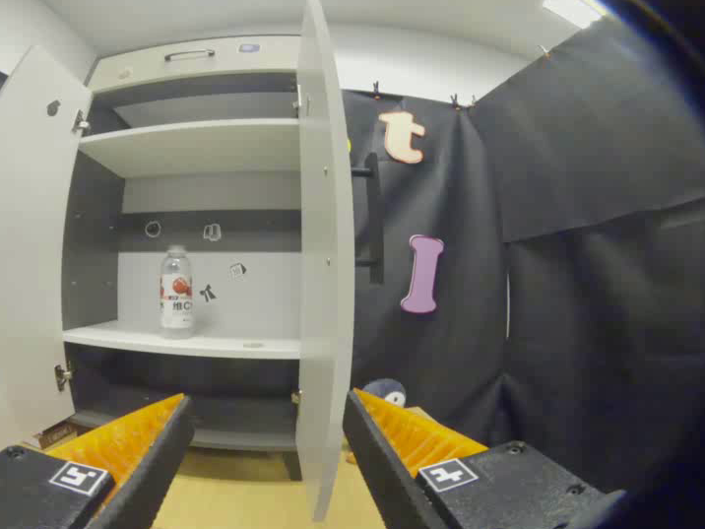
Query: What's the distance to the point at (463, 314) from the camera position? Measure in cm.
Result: 117.3 centimeters
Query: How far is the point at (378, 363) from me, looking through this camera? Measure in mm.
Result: 1130 millimeters
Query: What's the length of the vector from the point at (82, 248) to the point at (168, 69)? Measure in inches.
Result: 20.0 inches
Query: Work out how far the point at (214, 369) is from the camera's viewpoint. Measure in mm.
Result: 803 millimeters
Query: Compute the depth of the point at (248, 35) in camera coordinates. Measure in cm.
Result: 54.4 centimeters
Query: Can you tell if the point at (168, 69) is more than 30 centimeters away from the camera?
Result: Yep
